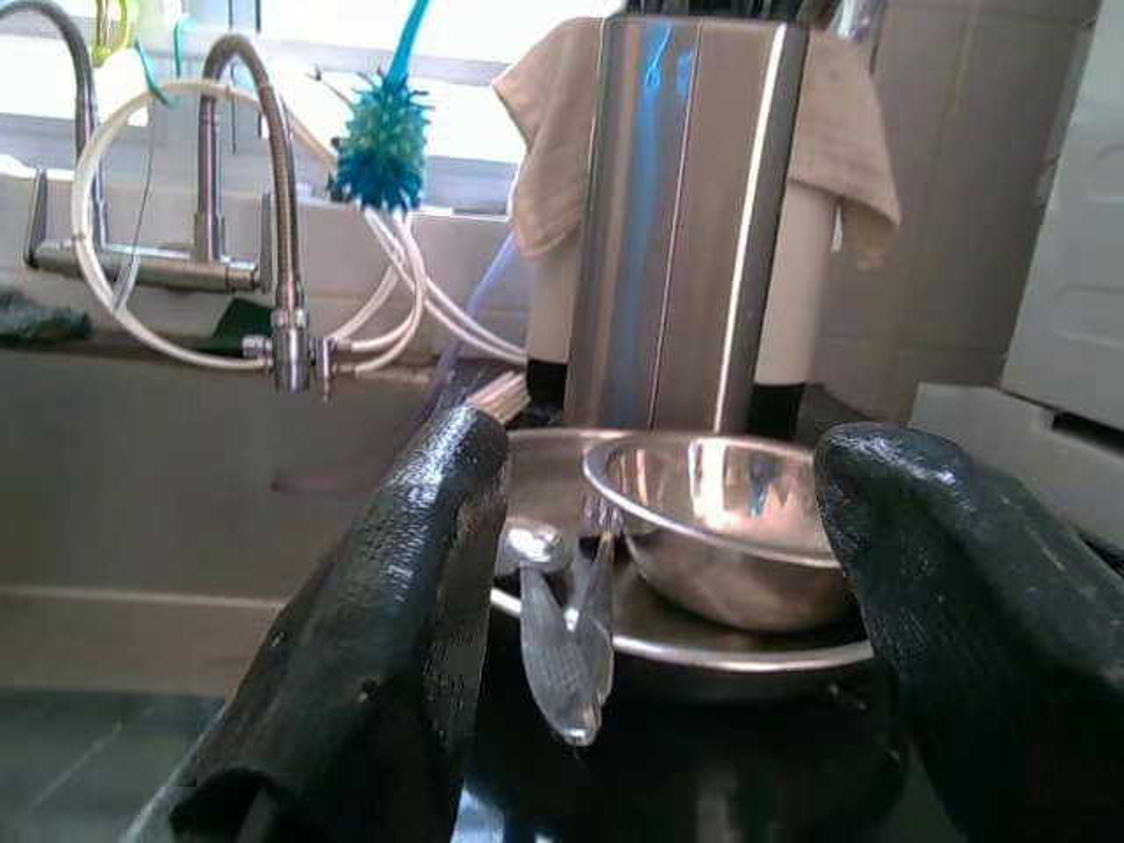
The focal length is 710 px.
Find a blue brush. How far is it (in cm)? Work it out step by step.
Position in the image: (380, 171)
Opposite edges: (357, 100), (427, 107)
Size in pixels = sqrt((427 - 357)**2 + (107 - 100)**2) = 70 px
Physical size ~ 4.7 cm
Distance = focal length * physical size / size in pixels = 710 * 4.7 / 70 = 47.7 cm
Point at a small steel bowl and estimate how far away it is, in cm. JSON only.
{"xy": [743, 569], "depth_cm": 22.4}
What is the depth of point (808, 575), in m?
0.219
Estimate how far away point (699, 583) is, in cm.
23.8
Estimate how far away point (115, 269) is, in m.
0.567
